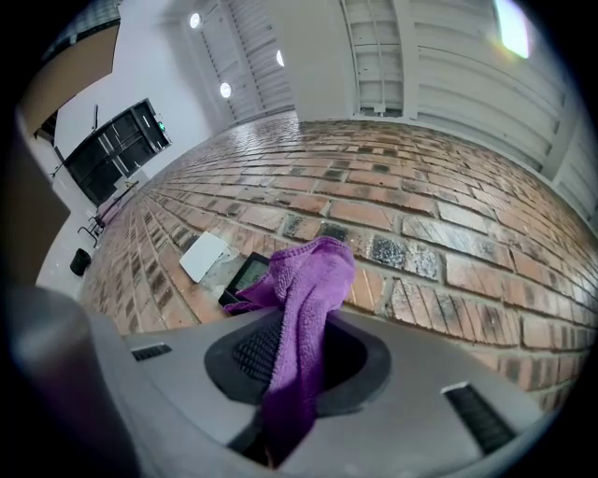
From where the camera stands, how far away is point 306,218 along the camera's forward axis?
24.0cm

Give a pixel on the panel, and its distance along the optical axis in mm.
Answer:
(248,274), 181 mm

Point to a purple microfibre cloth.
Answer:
(305, 279)

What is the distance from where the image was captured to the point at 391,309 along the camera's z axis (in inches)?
5.00

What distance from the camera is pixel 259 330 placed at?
0.066m

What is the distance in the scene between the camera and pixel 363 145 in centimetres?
40.9

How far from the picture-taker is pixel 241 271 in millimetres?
187

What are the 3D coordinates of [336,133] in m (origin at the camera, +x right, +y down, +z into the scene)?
(0.163, -0.465, 0.540)

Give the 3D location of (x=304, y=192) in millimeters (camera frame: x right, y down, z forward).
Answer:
(8, -94, 290)

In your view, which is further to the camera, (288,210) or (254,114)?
(254,114)

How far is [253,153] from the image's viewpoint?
1.907ft

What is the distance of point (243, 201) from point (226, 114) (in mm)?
5930

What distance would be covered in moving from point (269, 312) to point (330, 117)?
1151 mm

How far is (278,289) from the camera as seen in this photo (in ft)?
0.310

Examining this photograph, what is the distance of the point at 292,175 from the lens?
0.351 metres

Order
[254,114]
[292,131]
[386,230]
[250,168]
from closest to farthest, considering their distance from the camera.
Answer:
[386,230] < [250,168] < [292,131] < [254,114]

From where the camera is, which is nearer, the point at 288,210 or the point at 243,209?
the point at 288,210

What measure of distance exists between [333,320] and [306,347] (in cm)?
2.4

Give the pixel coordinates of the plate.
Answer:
[206,256]

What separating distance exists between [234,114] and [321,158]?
5668 mm
